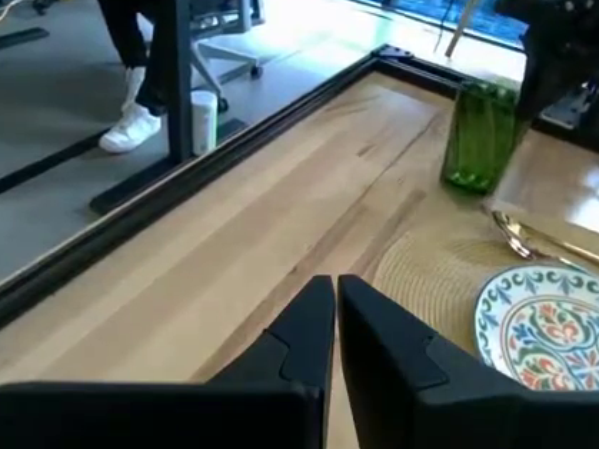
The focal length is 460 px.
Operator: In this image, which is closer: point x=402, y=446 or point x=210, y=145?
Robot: Point x=402, y=446
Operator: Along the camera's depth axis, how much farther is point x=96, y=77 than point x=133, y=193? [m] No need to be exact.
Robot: 0.6m
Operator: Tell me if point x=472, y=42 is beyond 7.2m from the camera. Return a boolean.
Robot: False
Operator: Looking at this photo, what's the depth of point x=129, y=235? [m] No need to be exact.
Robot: 0.4m
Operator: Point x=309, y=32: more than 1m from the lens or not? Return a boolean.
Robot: True
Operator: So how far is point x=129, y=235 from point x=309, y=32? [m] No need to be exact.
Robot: 2.7m
